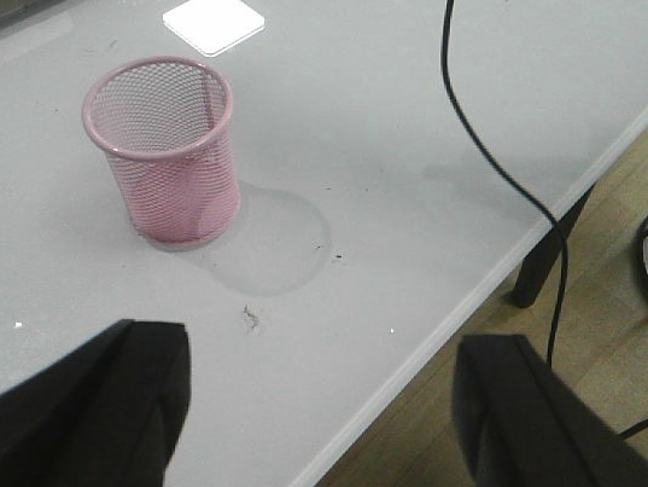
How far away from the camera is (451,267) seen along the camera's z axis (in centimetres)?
41.5

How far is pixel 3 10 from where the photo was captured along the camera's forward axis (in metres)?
0.55

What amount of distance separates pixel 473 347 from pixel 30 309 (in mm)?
362

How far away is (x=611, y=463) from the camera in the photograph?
0.252ft

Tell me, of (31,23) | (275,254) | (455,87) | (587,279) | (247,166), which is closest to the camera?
(275,254)

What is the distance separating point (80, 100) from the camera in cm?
49.8

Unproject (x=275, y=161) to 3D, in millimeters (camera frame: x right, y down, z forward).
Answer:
(-38, -65, 466)

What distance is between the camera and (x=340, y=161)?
1.534 feet

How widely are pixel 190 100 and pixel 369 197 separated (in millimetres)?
148

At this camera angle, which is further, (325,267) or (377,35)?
(377,35)

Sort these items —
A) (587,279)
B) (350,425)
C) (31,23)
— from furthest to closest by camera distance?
(587,279)
(31,23)
(350,425)

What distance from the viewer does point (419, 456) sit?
1.07 meters

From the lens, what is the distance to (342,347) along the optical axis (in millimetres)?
381

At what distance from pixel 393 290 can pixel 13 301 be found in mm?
252

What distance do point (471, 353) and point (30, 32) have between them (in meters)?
0.57

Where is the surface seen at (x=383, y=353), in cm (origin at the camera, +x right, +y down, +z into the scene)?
(3.8, 7.0, 38.0)

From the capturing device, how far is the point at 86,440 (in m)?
0.08

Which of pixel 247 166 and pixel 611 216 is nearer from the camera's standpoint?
pixel 247 166

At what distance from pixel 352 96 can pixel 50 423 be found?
459 millimetres

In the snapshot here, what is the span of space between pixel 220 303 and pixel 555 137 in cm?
30.3

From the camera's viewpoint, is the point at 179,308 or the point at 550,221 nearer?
the point at 179,308

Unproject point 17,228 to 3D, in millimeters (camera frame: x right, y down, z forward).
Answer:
(-218, -10, 426)

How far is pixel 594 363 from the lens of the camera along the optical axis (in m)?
1.17
